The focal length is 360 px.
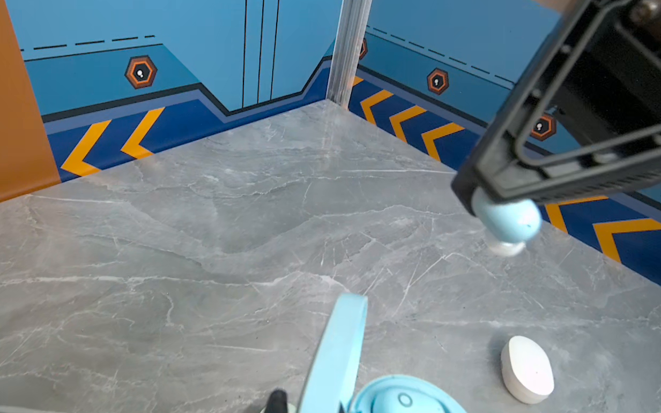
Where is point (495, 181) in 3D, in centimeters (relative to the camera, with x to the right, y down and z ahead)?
(5.0, -0.7, 11.6)

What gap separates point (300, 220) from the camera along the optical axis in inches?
19.54

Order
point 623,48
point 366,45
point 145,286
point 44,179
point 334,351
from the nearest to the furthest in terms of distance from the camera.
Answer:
1. point 334,351
2. point 623,48
3. point 145,286
4. point 44,179
5. point 366,45

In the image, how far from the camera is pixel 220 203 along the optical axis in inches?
19.32

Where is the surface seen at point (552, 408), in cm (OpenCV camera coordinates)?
(21.4, 18.3, 36.9)

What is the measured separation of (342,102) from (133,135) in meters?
0.48

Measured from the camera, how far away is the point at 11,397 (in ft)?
0.89

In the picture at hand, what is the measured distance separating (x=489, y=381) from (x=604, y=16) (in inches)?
13.66

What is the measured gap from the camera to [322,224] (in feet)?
1.64

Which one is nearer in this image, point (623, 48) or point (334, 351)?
point (334, 351)

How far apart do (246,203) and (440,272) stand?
27.4cm

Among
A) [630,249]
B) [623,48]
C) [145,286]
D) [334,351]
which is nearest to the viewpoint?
[334,351]

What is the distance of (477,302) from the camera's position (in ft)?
1.48

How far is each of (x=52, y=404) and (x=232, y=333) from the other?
0.494ft

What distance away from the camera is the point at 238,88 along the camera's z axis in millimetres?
651

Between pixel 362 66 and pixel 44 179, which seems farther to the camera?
pixel 362 66

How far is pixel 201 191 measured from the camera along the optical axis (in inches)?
19.71

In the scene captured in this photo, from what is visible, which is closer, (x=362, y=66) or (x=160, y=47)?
(x=160, y=47)

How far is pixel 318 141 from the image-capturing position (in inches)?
26.29

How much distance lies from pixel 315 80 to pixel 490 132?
73.1cm

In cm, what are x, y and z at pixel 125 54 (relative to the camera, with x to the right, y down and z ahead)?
(-28.2, -19.4, 47.1)

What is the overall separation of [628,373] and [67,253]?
0.63 m

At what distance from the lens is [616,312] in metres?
0.49
